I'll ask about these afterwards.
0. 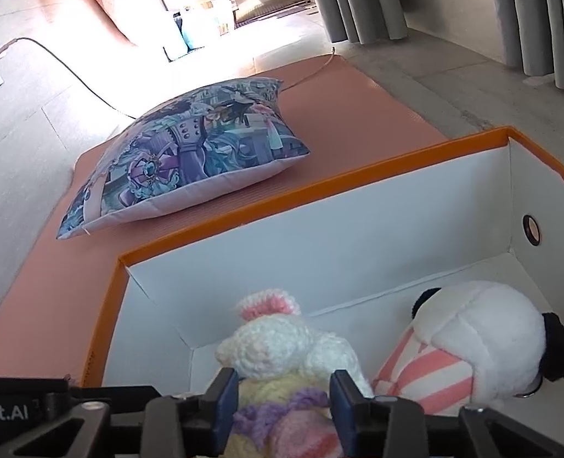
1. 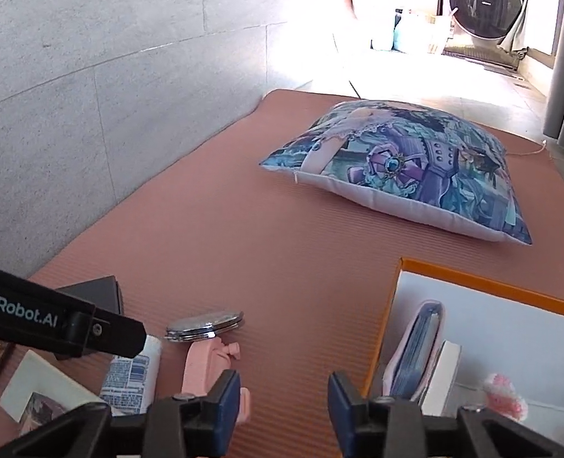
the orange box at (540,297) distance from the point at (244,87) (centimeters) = 82
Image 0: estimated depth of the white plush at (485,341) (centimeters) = 19
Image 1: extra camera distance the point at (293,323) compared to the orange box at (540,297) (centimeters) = 14
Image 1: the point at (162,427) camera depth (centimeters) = 7
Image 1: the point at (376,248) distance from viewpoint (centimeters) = 49
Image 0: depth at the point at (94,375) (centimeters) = 21
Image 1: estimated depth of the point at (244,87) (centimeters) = 93
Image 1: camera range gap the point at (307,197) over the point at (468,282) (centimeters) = 33
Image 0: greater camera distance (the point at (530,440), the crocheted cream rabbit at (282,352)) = crocheted cream rabbit at (282,352)
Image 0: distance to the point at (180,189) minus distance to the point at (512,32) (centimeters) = -8
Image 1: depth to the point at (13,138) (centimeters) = 40
